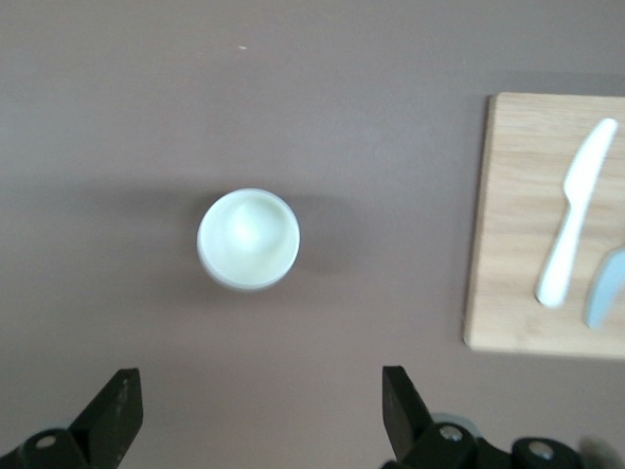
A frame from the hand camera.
How far am I from the wooden cutting board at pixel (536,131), measured at the fingertips in inches? Don't use digits.
Thirteen inches
